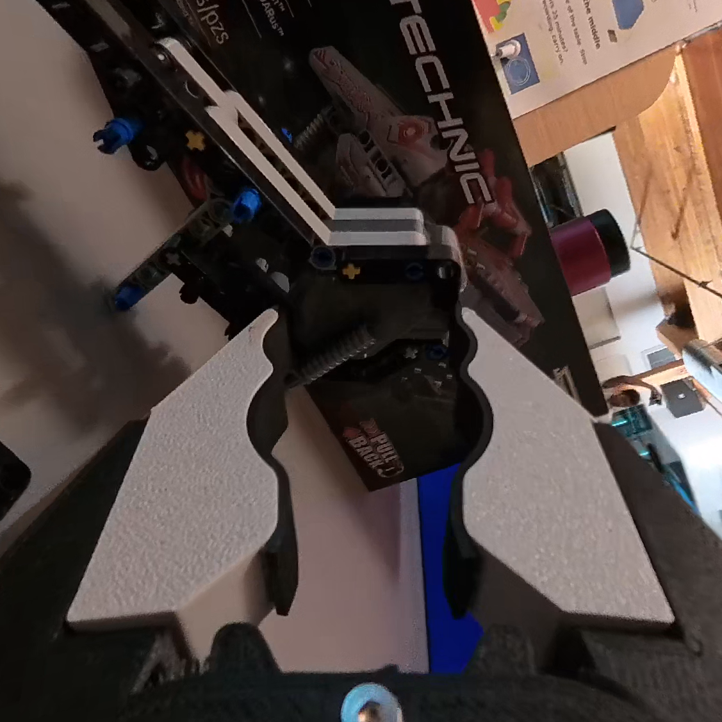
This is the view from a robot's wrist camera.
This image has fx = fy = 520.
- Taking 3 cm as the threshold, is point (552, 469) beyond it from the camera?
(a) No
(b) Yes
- (b)
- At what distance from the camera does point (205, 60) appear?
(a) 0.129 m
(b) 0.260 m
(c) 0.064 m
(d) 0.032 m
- (a)
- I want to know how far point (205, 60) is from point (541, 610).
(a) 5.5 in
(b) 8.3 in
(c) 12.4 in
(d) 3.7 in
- (a)
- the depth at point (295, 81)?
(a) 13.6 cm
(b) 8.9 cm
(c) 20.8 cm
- (c)
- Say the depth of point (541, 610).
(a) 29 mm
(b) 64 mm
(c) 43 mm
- (b)
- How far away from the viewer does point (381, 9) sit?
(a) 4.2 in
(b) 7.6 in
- (b)
